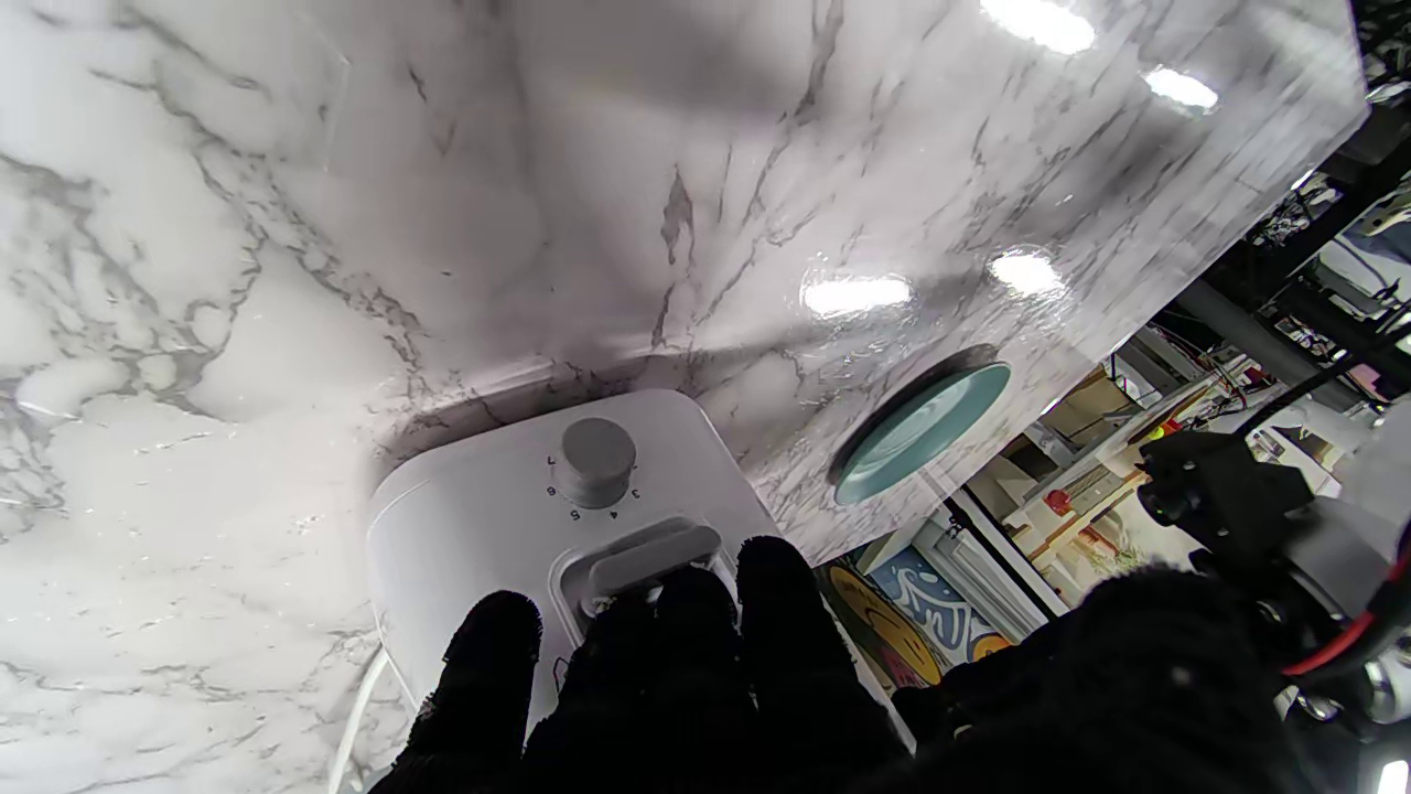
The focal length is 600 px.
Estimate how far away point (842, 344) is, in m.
0.345
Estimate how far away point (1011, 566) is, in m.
1.316
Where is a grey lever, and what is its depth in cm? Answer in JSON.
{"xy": [649, 557], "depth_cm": 18.4}
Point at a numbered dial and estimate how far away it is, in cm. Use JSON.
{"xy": [596, 461], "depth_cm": 19.2}
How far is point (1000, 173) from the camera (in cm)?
29.2
